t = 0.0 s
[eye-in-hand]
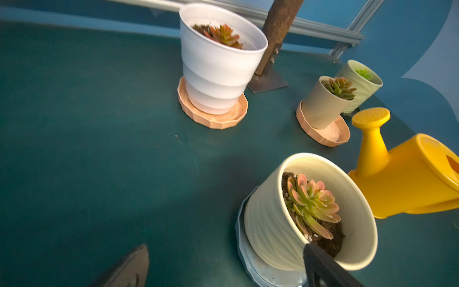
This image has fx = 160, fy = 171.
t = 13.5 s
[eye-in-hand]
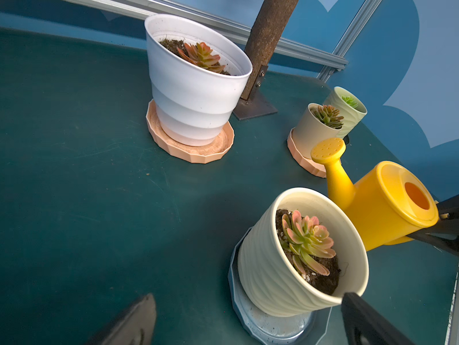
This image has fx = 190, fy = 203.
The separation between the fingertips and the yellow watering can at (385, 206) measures 20.8 cm.
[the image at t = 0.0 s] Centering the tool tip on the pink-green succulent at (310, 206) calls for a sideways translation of 8.3 cm to the right.
